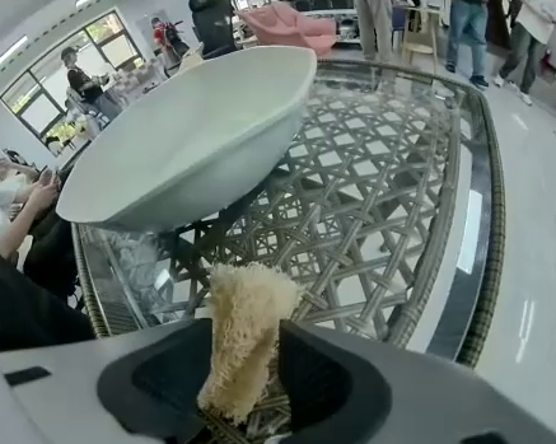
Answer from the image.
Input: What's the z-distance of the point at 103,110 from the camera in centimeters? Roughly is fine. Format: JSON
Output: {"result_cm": 159}
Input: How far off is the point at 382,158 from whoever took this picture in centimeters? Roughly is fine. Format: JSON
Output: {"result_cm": 20}
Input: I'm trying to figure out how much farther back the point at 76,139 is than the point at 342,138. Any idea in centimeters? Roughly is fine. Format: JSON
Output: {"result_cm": 278}
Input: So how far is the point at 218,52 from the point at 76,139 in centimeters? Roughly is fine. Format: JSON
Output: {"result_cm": 498}
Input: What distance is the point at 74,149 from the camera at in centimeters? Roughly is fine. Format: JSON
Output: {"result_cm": 308}
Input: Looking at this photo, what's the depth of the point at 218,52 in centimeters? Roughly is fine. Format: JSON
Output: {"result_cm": 105}
